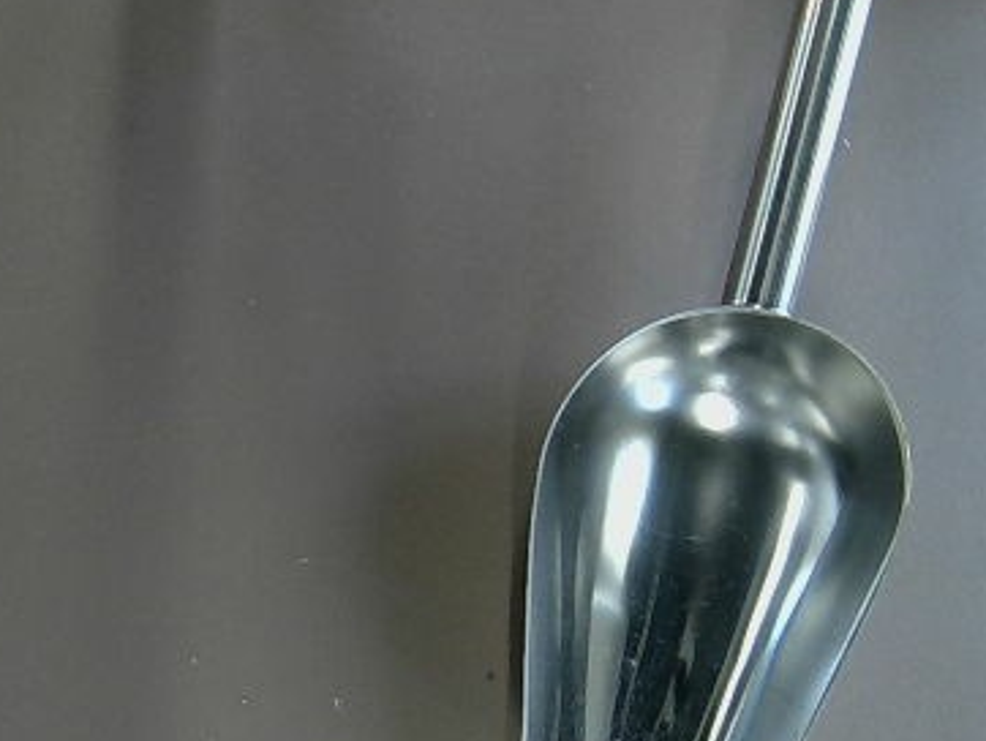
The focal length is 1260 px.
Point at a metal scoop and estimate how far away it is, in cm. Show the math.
Location: (723, 469)
Edge pixels: (626, 340), (904, 464)
Size in pixels = sqrt((904 - 626)^2 + (464 - 340)^2) = 304 px
True size ≈ 7.9 cm
Distance = focal length * true size / size in pixels = 1260 * 7.9 / 304 = 32.7 cm
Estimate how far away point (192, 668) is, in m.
0.367
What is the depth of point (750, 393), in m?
0.337
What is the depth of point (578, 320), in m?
0.372
